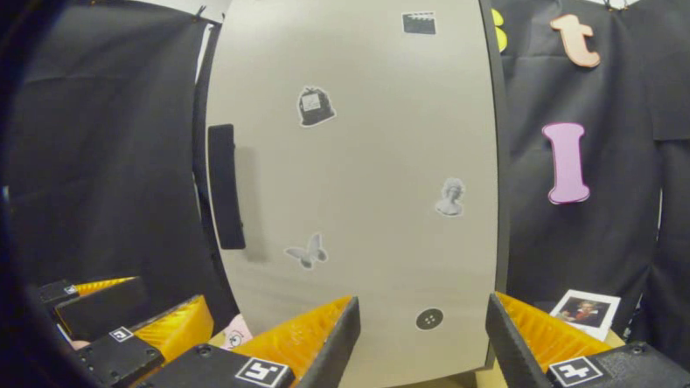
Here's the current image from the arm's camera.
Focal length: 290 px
### Not the pixel distance, the real one: how far is the surface at column 198, row 68 from the surface at column 497, row 180? Measure in metres.
Approximately 1.174 meters

### How far is the surface at column 570, row 353 from where the picture was taken? Measure in metres.
Approximately 0.064 meters

### closer to camera: the surface at column 565, row 64 or the surface at column 498, row 235?
The surface at column 498, row 235

### The surface at column 570, row 353 is how far from the surface at column 627, row 330? Measure in metres.
Approximately 1.294 meters

### Work out whether the surface at column 497, row 180 or the surface at column 627, row 330 is the more distant one.
The surface at column 627, row 330

### Give me the depth of the surface at column 528, row 186. Measure in metres.
Approximately 0.732 meters

### How far is the surface at column 528, row 186 from the surface at column 565, row 64? Measure in metres.
Approximately 0.514 meters

### How far is the surface at column 198, row 68 from where the picture was taken? Measure in metres.
Approximately 0.939 meters

